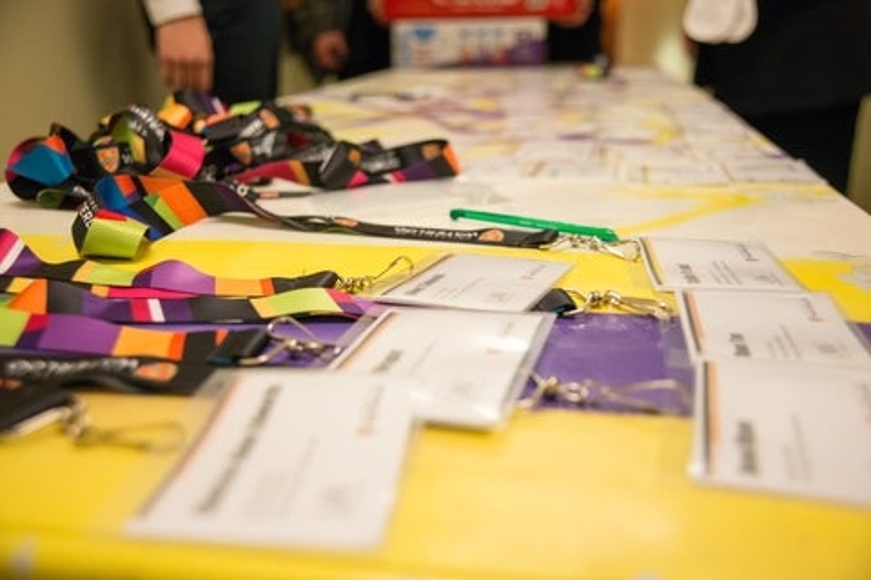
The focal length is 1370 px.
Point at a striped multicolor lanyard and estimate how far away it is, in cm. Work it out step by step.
Location: (196, 202)
Opposite edges: (80, 209), (556, 234)
Size in the image = √((556 − 80)² + (234 − 209)²) = 477 px
Physical size ≈ 25.1 cm
Distance = focal length × physical size / size in the image = 1370 × 25.1 / 477 = 72.1 cm
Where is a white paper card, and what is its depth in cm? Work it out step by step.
Location: (289, 463)
Opposite edges: (129, 524), (412, 419)
Size in the image = √((412 − 129)² + (524 − 419)²) = 302 px
Physical size ≈ 9.8 cm
Distance = focal length × physical size / size in the image = 1370 × 9.8 / 302 = 44.5 cm
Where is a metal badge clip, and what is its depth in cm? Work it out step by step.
Location: (612, 396)
Opposite edges: (523, 397), (690, 399)
Size in the image = √((690 − 523)² + (399 − 397)²) = 167 px
Physical size ≈ 6.1 cm
Distance = focal length × physical size / size in the image = 1370 × 6.1 / 167 = 50.0 cm
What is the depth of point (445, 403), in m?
0.482
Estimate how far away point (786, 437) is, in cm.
46.2
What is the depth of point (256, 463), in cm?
44.8
